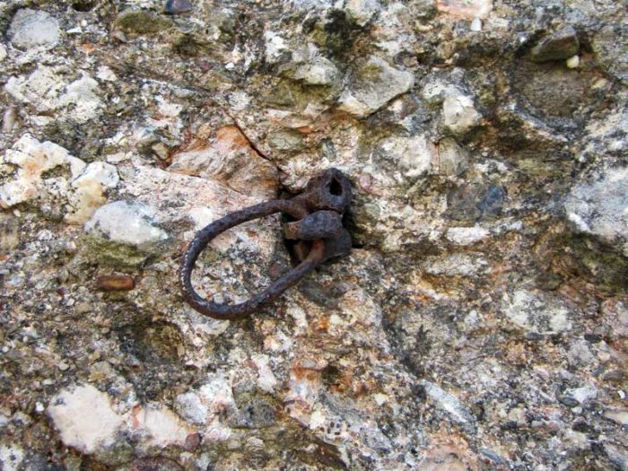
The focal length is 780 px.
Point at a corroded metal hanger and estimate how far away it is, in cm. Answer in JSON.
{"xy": [304, 230], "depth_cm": 48.6}
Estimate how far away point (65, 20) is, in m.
0.51
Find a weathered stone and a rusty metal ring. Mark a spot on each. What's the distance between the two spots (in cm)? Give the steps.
Weathered stone: pixel (229, 163), depth ≈ 52.3 cm
Rusty metal ring: pixel (268, 291), depth ≈ 47.7 cm
Offset across the image ≈ 8.7 cm
Depth offset = 52.3 − 47.7 = 4.6 cm
Total distance = √(offset across the image² + depth offset²) = √(8.7² + 4.6²) = 9.8 cm
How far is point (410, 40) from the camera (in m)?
0.51
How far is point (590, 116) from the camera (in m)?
0.49
